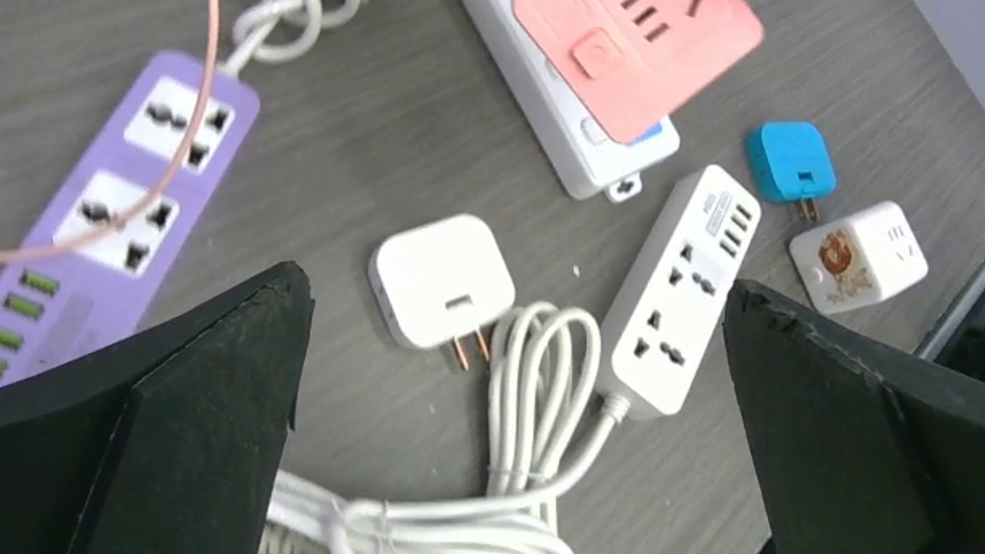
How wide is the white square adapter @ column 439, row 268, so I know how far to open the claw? 2.6 in
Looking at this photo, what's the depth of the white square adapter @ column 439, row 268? 13.5 in
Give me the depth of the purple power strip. 10.0 in
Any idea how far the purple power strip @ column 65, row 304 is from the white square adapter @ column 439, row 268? 6.1 in
